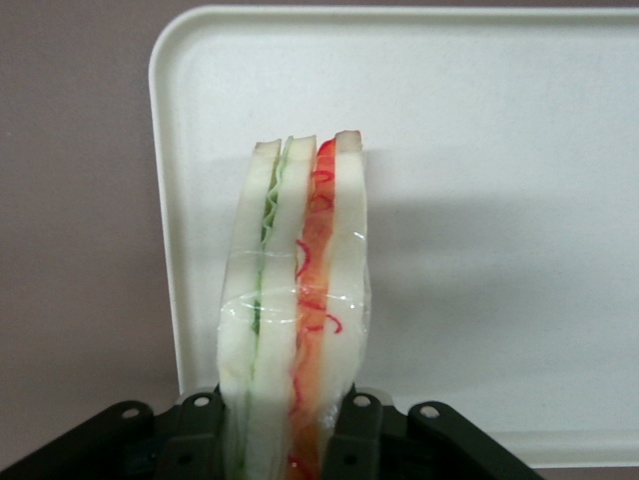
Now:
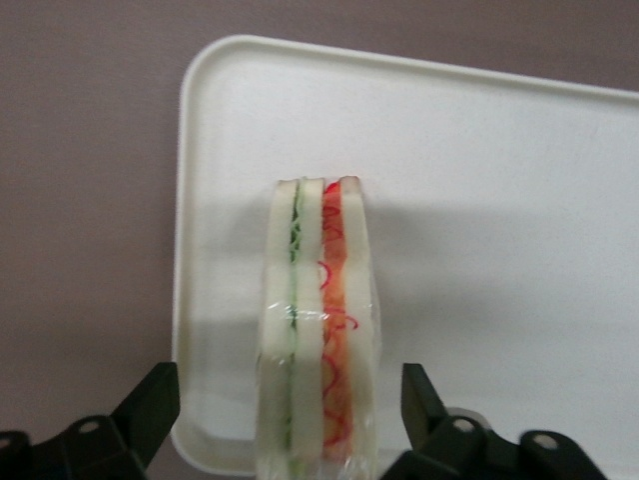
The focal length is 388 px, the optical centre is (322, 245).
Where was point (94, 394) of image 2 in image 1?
[105, 403]
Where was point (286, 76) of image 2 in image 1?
[255, 46]
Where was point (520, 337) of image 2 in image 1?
[547, 300]
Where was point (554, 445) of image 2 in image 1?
on the gripper
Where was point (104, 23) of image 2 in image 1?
[63, 17]
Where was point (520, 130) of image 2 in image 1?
[518, 70]
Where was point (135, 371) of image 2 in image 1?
[143, 376]
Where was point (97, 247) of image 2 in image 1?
[88, 251]
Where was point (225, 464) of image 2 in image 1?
hidden
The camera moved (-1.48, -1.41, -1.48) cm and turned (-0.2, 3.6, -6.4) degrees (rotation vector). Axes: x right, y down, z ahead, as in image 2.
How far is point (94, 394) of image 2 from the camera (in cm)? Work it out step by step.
In image 1: (105, 403)
Lens distortion: small
Corrected for the turn = (105, 403) rotated by (0.2, -3.6, 6.4) degrees = (55, 380)
Disparity in x = 55 - 94 = -39 px
Pixels from centre = 55 - 322 = -267 px
Depth = (focal length * move right - pixels from centre * move ahead) / disparity = (388 * (-1.48) - (-267) * (-1.48)) / (-39) = (-574.24 - 395.16) / (-39) = -969.4 / (-39) = 24.9 cm
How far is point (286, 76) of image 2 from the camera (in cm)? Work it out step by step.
In image 1: (255, 46)
Lens distortion: small
Corrected for the turn = (255, 46) rotated by (0.2, -3.6, 6.4) degrees = (253, 34)
Disparity in y = 34 - 76 = -42 px
Pixels from centre = 34 - 245 = -211 px
Depth = (focal length * move down - pixels from centre * move ahead) / disparity = (388 * (-1.41) - (-211) * (-1.48)) / (-42) = (-547.08 - 312.28) / (-42) = -859.36 / (-42) = 20.5 cm
